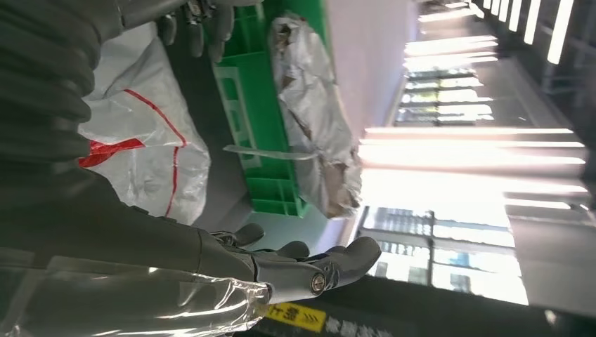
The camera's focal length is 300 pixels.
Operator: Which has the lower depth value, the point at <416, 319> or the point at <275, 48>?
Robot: The point at <416, 319>
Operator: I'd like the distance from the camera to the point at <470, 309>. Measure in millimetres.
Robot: 272 millimetres
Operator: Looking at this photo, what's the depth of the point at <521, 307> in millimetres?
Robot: 264 millimetres
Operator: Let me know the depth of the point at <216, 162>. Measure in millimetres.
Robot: 461 millimetres
